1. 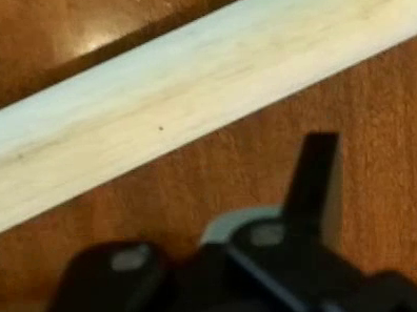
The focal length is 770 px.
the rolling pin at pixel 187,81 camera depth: 39.7 centimetres.
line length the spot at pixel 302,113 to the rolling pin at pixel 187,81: 9.1 centimetres.
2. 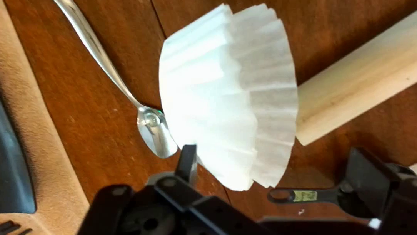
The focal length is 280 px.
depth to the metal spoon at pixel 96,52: 30.6 centimetres.
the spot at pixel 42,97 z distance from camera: 33.1 centimetres.
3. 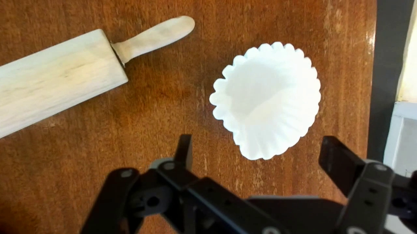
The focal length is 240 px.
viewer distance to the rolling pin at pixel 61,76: 21.0 centimetres.
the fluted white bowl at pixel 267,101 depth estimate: 33.3 centimetres.
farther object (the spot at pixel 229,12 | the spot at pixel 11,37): The spot at pixel 229,12.
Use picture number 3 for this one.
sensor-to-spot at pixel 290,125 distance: 32.2 centimetres.
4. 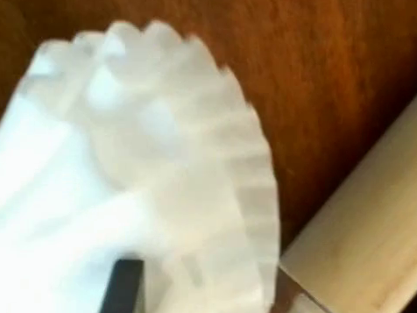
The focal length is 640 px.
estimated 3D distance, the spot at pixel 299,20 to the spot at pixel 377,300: 12.2 centimetres.
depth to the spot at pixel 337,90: 28.7 centimetres.
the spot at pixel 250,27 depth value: 24.5 centimetres.
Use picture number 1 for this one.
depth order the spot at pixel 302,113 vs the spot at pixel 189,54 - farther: The spot at pixel 302,113.
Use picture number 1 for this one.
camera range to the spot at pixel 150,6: 43.8 centimetres.
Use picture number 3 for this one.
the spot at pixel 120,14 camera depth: 26.4 centimetres.
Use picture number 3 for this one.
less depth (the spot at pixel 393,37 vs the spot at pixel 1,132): The spot at pixel 1,132.
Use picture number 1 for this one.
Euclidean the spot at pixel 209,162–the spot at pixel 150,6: 9.7 centimetres.
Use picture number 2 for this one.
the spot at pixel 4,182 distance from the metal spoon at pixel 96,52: 20.5 centimetres.
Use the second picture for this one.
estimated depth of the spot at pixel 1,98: 32.9 centimetres.
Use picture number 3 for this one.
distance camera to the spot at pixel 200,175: 33.8 centimetres.
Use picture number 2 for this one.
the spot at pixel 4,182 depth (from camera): 35.5 centimetres.
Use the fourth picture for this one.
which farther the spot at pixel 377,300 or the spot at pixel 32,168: The spot at pixel 377,300.
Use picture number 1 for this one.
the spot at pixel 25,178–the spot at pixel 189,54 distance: 9.9 centimetres.
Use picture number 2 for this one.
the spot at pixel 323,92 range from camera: 26.5 centimetres.
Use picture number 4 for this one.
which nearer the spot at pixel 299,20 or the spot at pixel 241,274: The spot at pixel 241,274.
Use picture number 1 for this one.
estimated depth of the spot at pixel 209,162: 47.0 centimetres.
